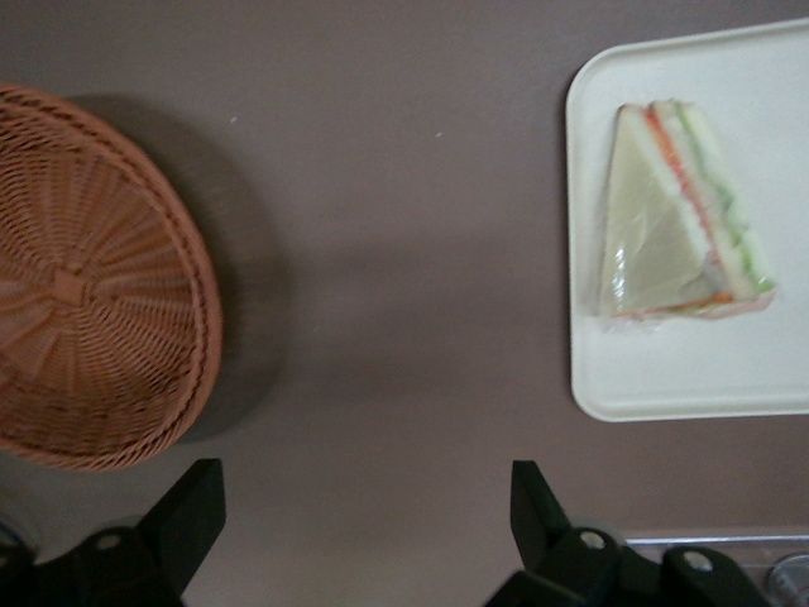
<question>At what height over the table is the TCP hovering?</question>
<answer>0.23 m</answer>
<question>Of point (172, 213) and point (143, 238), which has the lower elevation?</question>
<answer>point (143, 238)</answer>
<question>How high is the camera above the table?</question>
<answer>0.37 m</answer>
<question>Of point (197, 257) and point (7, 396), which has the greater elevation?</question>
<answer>point (197, 257)</answer>
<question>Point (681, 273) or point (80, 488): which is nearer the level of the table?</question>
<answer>point (80, 488)</answer>
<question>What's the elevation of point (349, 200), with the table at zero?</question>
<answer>0.00 m</answer>
